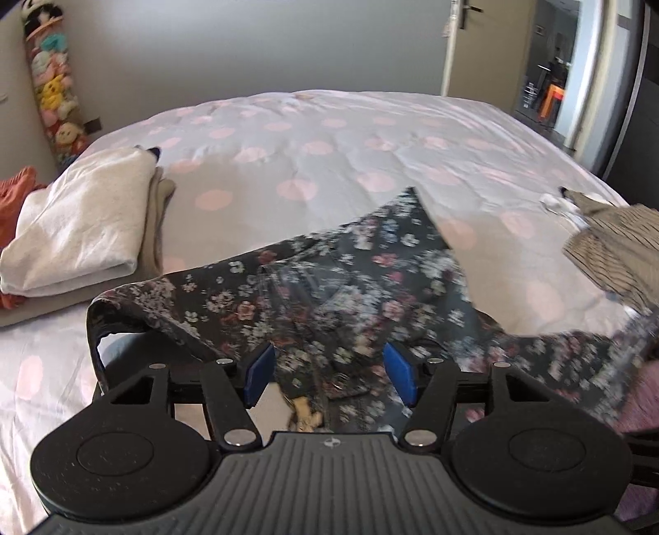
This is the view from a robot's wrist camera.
How much distance separates the camera from pixel (65, 267)?
=> approximately 29.0 cm
Is pixel (401, 227) further back in the scene than pixel (326, 56)? (Y/N)
=> N
Where along the depth axis is pixel (371, 191), counting from the camera?
=> approximately 52.7 cm
Estimate the camera's range to pixel (367, 21).
=> approximately 132.2 cm
